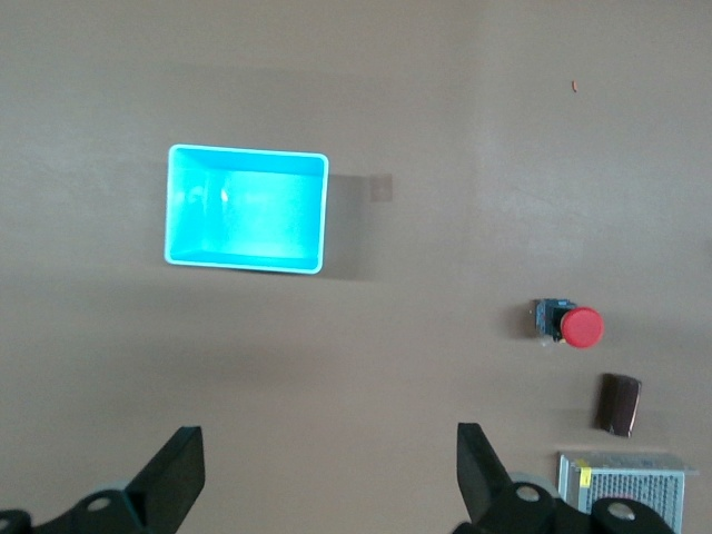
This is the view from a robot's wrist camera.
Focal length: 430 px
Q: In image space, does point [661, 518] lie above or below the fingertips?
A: In the frame, point [661, 518] is below the fingertips.
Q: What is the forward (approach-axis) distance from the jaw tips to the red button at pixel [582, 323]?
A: 239 mm from the fingertips.
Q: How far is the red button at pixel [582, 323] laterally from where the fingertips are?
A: About 219 mm to the right, I think.
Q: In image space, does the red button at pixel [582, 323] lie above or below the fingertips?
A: In the shot, the red button at pixel [582, 323] is above the fingertips.
